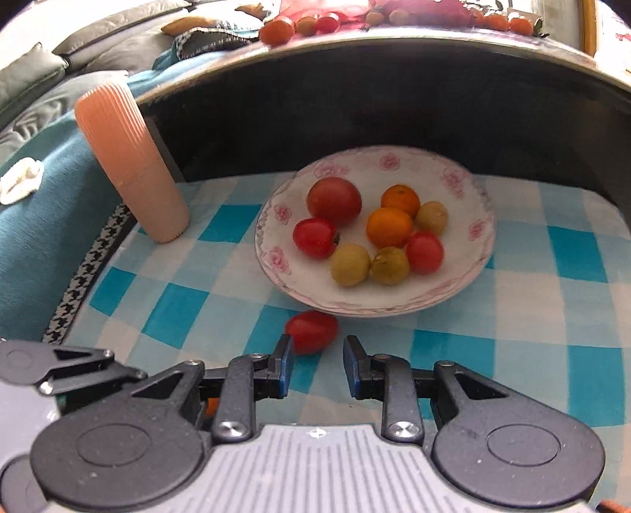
Question: Find the ribbed peach cylinder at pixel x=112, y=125 in the image. Is the red tomato at pixel x=312, y=330 to the right or left of it?
(A) left (B) right
Answer: (B) right

Question: Moving the ribbed peach cylinder toward the large tomato at pixel x=334, y=200: is that a move to the left or to the right in this view?
(A) left (B) right
Answer: (B) right

Question: To drag the red tomato at pixel x=312, y=330 across to the large tomato at pixel x=334, y=200, does it go up or down in the image?
(A) up (B) down
Answer: (A) up

Question: Starting from the red tomato at pixel x=312, y=330, which way in the image do you go to reach the ribbed peach cylinder: up or down?
(A) down (B) up
Answer: (B) up

Question: From this view, does the large tomato at pixel x=334, y=200 appear narrower than 24 millimetres?
(A) Yes (B) No
Answer: (B) No

